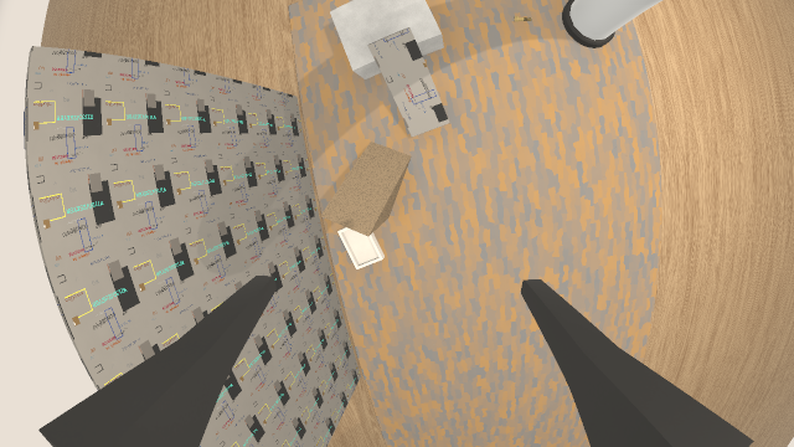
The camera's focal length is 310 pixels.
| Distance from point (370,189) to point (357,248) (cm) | 13 |
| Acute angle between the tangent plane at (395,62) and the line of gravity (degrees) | 62 |
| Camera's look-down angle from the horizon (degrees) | 73 |
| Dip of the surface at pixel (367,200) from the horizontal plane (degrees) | 48 |
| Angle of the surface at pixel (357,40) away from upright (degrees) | 90 |
